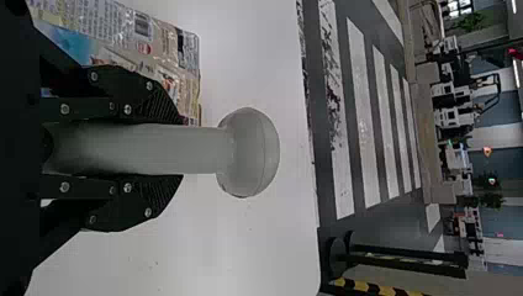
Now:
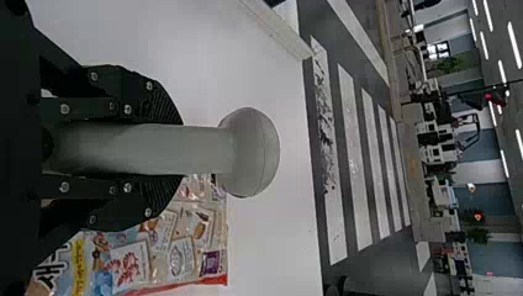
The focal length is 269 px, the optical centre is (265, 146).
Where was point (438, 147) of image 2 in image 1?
[454, 110]
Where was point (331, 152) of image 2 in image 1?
[338, 109]
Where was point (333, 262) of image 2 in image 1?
[340, 216]
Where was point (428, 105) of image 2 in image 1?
[445, 65]
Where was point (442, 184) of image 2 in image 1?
[456, 148]
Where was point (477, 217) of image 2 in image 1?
[492, 181]
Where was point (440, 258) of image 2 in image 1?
[451, 221]
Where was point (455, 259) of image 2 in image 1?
[466, 222]
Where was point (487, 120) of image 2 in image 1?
[510, 81]
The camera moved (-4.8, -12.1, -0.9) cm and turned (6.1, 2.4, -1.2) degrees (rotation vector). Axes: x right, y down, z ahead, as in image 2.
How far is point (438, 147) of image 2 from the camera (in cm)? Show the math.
Match in image 1: (454, 110)
Lens distortion: small
With the camera's turn undone = (454, 110) rotated by (-6.1, -2.4, 1.2) degrees = (437, 143)
Shift in y = 143 − 147 = -4 px, too small to triangulate
Depth by eye ≈ 792.7 cm
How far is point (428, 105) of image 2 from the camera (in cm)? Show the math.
Match in image 1: (445, 65)
Lens distortion: small
With the camera's turn undone = (445, 65) rotated by (-6.1, -2.4, 1.2) degrees = (426, 100)
Shift in y = 100 − 105 = -5 px, too small to triangulate
Depth by eye ≈ 800.0 cm
